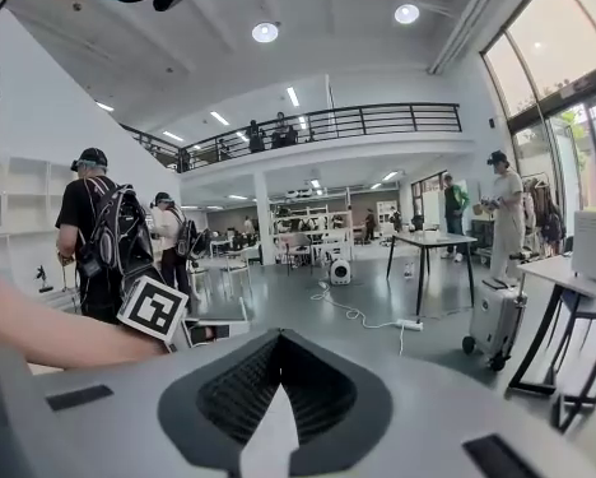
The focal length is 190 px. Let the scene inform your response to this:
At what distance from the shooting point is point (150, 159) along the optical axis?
2384mm

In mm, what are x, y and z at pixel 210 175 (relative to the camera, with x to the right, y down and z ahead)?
(-2361, -1754, 4760)

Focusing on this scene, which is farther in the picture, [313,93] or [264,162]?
[313,93]

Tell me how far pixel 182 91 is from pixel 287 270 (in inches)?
244.95

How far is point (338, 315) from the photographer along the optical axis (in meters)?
1.96

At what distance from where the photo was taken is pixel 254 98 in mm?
5621

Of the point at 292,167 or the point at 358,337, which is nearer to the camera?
the point at 358,337

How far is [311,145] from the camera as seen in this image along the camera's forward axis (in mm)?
4001

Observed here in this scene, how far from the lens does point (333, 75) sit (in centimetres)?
440.4

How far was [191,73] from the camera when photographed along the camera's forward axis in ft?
13.47

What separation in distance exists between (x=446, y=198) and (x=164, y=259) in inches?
194.60

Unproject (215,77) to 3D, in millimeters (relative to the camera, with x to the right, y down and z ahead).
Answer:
(-2280, -4706, 4248)

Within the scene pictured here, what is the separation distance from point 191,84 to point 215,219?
5.16m

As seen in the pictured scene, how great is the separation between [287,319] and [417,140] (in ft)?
14.40

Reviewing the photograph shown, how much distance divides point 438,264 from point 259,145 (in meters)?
5.08

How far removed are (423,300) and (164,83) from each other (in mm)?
8211

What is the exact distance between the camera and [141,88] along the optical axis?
410.6 centimetres

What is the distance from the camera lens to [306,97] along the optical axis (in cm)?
583.1

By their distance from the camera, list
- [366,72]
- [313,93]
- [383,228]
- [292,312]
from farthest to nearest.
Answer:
[383,228]
[313,93]
[366,72]
[292,312]

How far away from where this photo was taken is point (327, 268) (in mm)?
3945

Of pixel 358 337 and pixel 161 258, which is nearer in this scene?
pixel 358 337

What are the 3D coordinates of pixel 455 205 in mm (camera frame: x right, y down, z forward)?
(2971, -617, 3071)

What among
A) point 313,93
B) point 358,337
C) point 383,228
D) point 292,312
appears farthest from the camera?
point 383,228
